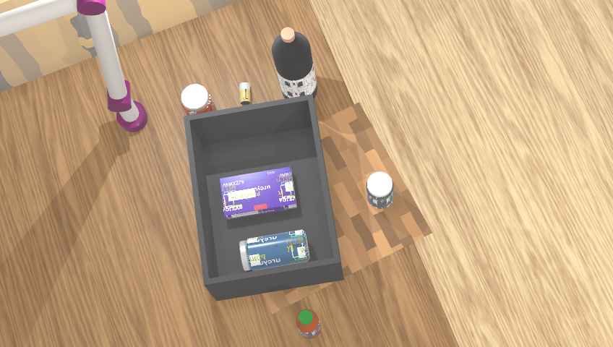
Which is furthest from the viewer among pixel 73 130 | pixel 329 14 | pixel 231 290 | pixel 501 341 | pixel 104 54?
pixel 329 14

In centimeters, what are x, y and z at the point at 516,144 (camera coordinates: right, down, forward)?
(68.7, -9.3, 346.3)

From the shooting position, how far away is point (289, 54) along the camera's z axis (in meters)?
2.351

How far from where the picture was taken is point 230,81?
2.630 m

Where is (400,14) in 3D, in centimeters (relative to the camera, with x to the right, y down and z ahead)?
(32.5, -54.7, 364.7)

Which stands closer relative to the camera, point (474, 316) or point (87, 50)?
point (87, 50)

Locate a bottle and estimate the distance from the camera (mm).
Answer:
(308,323), 2294 mm

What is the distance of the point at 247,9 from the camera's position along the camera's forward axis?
8.828 ft

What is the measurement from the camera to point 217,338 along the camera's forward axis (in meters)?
2.426

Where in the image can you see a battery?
(244, 93)

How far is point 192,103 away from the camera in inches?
97.06

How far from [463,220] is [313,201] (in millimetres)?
1015

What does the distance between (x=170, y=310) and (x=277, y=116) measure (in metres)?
0.515

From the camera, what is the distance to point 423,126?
3510mm

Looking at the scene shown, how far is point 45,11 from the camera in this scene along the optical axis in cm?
202.9

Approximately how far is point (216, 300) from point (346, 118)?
1.768 feet

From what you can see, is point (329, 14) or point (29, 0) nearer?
point (29, 0)

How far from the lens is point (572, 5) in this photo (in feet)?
11.832

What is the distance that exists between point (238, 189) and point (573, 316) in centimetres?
131.7
